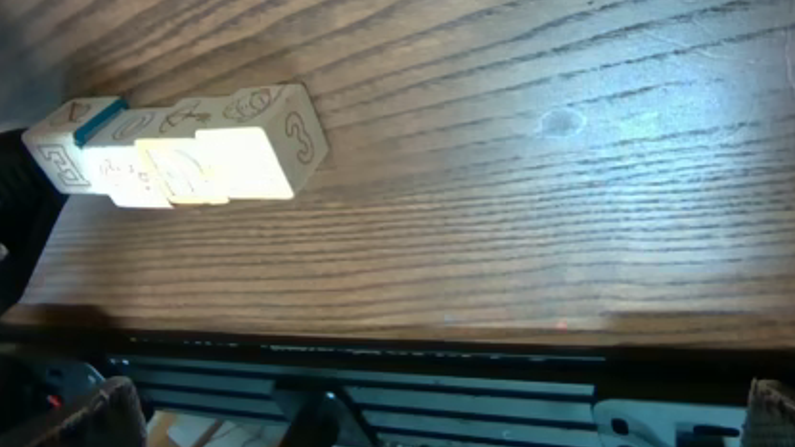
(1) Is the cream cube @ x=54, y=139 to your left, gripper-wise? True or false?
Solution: True
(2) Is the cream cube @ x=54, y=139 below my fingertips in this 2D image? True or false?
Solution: False
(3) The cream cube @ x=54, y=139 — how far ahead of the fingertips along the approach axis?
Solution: 15.9 centimeters
